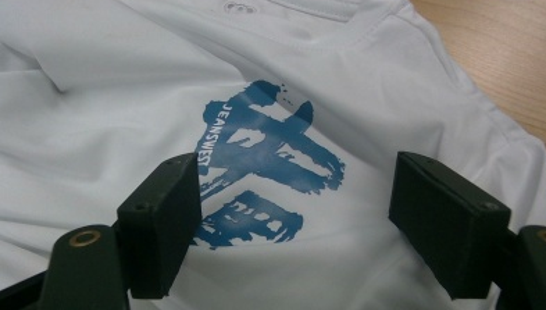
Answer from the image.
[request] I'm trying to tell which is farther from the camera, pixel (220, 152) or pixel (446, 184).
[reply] pixel (220, 152)
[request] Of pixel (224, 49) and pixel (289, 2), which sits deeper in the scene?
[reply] pixel (289, 2)
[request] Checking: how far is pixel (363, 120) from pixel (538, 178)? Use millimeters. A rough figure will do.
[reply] 56
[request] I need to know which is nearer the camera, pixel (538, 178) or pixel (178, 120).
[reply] pixel (538, 178)
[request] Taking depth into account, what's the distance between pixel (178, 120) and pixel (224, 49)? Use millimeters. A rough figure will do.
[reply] 40
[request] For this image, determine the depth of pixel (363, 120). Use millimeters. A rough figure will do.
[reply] 107
